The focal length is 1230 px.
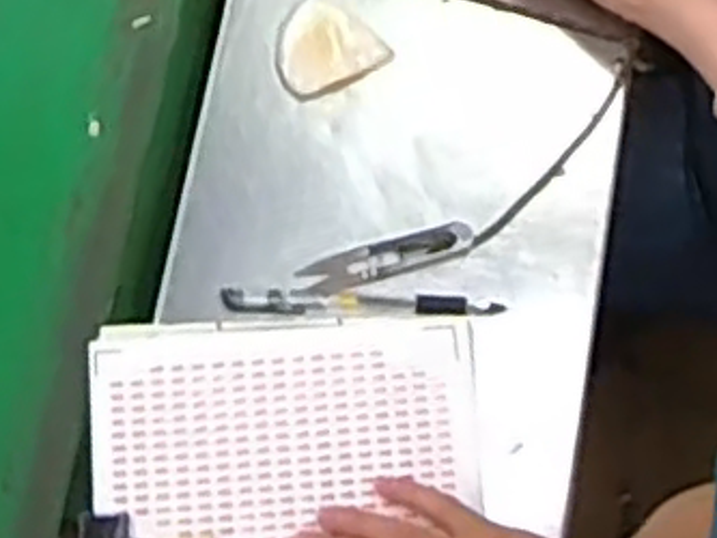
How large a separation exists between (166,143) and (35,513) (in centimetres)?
22.6

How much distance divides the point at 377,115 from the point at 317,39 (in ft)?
0.191

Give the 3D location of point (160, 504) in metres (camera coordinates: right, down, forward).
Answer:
(-0.107, 0.128, 0.665)

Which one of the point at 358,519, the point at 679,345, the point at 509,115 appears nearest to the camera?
the point at 358,519

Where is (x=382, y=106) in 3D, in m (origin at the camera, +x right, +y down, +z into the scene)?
(0.014, -0.098, 0.737)

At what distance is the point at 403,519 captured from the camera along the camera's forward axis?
0.663 meters

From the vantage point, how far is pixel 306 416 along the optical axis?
683 mm

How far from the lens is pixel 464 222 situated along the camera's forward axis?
719mm

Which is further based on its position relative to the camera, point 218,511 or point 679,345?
point 679,345

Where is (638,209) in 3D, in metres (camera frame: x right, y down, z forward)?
(0.205, -0.043, 0.896)

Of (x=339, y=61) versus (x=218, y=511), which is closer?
(x=218, y=511)

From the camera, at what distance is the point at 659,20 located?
2.258ft

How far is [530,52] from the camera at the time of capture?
745mm

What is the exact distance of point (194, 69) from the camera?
74.2 centimetres

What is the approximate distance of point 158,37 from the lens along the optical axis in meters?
0.746

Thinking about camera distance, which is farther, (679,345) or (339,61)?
(679,345)

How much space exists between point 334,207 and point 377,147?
1.80 inches

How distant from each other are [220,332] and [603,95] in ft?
0.882

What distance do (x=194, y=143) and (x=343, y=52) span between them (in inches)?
4.11

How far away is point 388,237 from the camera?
71.8cm

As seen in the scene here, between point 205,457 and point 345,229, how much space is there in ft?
0.506

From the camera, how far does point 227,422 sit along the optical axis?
0.681 m

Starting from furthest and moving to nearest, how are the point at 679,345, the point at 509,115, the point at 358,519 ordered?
the point at 679,345
the point at 509,115
the point at 358,519
